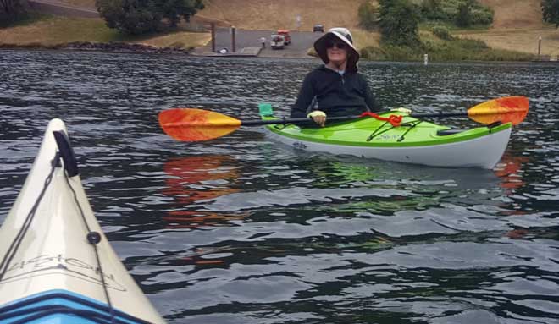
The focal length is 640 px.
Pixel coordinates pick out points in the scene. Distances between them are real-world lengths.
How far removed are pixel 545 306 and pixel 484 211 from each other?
258cm

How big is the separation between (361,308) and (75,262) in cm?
228

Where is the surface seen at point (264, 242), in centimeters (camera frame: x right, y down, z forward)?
(-15, 79, 630)

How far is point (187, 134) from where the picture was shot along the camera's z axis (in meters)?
10.2

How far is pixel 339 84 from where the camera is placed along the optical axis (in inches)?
404

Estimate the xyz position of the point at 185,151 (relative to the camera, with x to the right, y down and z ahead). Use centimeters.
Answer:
(-164, -19, 1105)

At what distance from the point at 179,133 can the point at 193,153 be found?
2.36ft

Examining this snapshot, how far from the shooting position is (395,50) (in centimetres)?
5684

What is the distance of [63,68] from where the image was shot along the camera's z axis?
103 feet

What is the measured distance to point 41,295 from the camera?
9.98ft

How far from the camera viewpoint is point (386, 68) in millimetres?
41250

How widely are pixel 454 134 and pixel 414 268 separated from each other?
3.86 m

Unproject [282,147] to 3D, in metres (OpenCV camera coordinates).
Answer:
(0.05, -0.26, 11.38)

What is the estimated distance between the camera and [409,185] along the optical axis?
852 cm

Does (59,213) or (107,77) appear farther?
(107,77)

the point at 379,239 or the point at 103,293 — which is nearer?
the point at 103,293

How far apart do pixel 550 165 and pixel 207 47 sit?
46308 mm

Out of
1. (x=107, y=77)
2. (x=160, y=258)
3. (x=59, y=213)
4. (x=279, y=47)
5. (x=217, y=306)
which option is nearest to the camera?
(x=59, y=213)

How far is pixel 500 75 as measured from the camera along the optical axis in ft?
114

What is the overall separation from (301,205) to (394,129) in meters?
2.72

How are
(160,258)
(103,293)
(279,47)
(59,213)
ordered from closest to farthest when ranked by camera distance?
(103,293) < (59,213) < (160,258) < (279,47)

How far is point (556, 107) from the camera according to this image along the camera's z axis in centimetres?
1917
